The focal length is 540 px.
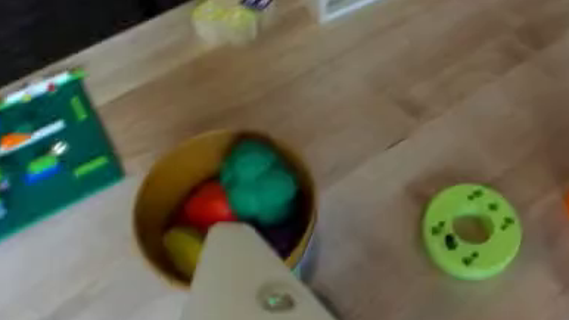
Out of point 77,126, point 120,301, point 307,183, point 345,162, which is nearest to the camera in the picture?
point 307,183

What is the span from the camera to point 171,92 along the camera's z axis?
2.100ft

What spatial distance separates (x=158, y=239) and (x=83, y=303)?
106mm

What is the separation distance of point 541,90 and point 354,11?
0.253m

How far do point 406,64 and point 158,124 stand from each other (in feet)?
0.965

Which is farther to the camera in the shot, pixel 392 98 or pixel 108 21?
pixel 108 21

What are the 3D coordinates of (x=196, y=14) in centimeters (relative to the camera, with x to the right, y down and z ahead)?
(-10.2, -17.3, 66.0)

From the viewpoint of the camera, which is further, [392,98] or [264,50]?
[264,50]

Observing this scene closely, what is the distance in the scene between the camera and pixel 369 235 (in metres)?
0.514

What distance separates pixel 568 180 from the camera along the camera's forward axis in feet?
1.726

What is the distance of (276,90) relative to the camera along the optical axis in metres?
0.627

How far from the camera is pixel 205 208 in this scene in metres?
0.471

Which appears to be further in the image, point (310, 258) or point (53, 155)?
point (53, 155)

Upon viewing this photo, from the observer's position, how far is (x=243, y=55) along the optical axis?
663 millimetres

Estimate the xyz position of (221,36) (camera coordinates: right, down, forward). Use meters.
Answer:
(-0.074, -0.150, 0.670)

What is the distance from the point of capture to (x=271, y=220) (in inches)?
17.63

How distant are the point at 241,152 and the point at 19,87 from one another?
344 mm

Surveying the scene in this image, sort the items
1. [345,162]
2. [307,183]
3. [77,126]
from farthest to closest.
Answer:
[77,126] → [345,162] → [307,183]

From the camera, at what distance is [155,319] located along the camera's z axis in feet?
1.608

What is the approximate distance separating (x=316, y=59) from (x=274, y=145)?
222mm

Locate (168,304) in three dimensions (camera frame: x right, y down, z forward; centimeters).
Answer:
(-10.3, 13.1, 49.7)

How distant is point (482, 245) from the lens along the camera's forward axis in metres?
0.474

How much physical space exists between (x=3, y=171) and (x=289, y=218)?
1.050ft
